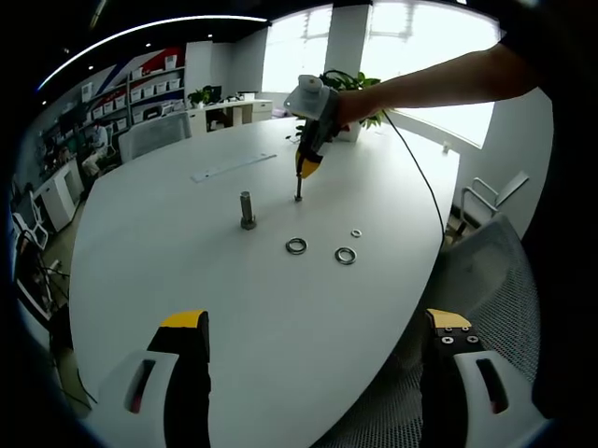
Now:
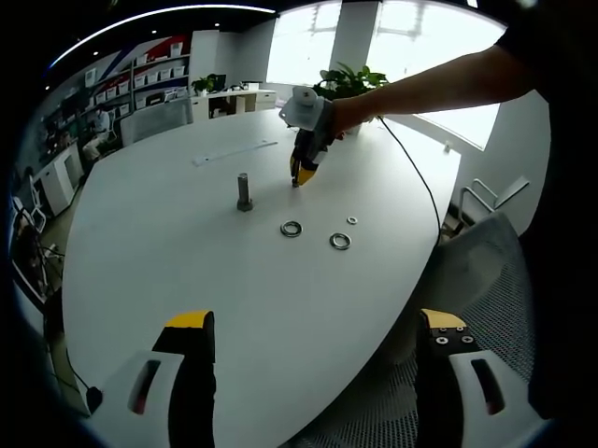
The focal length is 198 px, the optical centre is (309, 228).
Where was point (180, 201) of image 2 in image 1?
[183, 220]
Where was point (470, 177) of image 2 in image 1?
[470, 177]
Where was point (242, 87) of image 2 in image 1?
[238, 97]
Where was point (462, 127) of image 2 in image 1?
[459, 126]
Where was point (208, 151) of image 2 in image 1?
[208, 167]
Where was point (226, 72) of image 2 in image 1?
[221, 83]
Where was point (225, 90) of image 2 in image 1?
[221, 101]
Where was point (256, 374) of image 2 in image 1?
[269, 391]
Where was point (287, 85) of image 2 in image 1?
[283, 93]
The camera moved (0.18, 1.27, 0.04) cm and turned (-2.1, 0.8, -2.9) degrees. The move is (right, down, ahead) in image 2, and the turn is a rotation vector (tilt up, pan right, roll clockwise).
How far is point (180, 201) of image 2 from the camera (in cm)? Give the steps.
In image 1: (183, 220)
Lens distortion: too large to triangulate
Depth by eye ≈ 33.8 cm
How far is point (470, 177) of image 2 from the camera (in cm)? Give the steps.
In image 1: (470, 177)
Lens distortion: too large to triangulate
Depth by eye ≈ 175.7 cm
